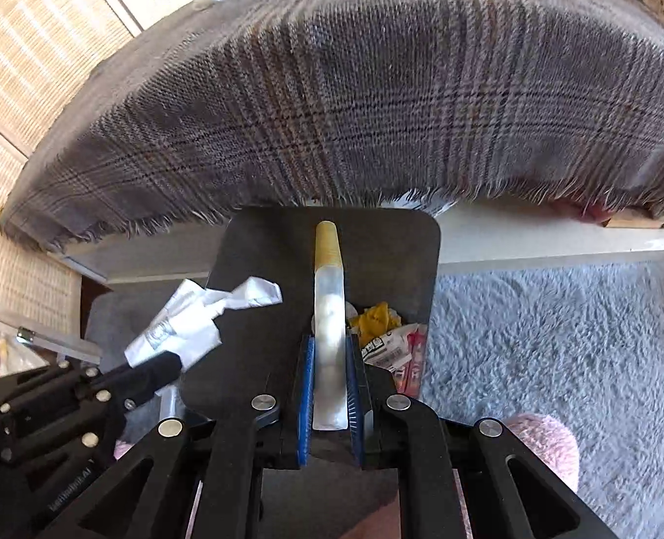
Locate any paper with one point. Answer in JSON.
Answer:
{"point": [194, 321]}
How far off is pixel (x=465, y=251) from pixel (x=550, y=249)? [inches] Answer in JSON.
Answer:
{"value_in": 5.4}
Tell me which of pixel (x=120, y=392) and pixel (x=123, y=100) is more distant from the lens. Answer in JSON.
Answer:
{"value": "pixel (x=123, y=100)"}
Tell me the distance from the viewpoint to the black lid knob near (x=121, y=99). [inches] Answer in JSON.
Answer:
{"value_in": null}
